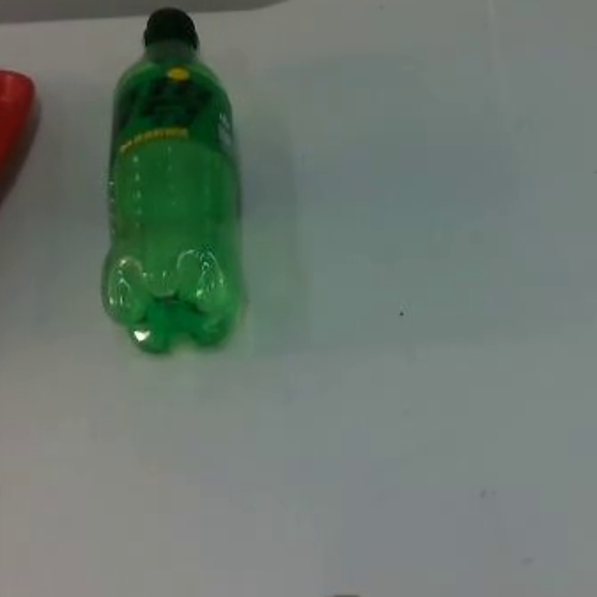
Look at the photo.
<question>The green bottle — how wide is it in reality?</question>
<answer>0.061 metres</answer>
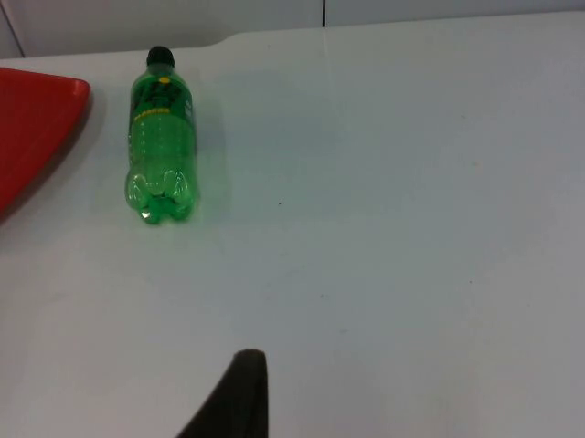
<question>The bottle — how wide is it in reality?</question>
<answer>0.061 metres</answer>
